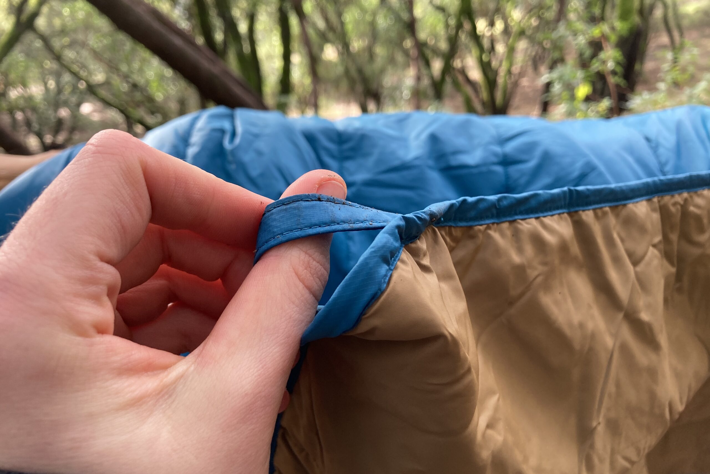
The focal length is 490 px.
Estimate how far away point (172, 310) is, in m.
0.193
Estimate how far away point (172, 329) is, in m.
0.190
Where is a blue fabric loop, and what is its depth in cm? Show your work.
Location: (314, 220)
Endpoints: (260, 225), (397, 214)
Apparent size = √((397 - 260)² + (225 - 214)²) = 137 px
Real size ≈ 4.2 cm
Depth = focal length · real size / apparent size = 490 · 4.2 / 137 = 15.0 cm
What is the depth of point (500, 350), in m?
0.177
